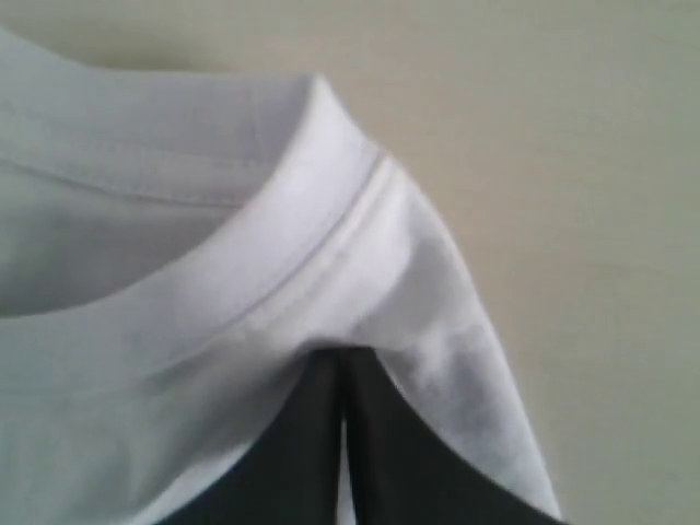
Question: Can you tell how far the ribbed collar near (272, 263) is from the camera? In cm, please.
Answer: ~11 centimeters

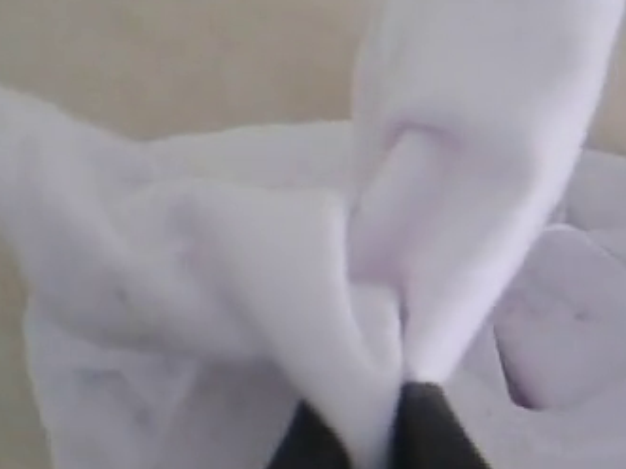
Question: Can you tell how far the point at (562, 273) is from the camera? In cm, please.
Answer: ~31 centimeters

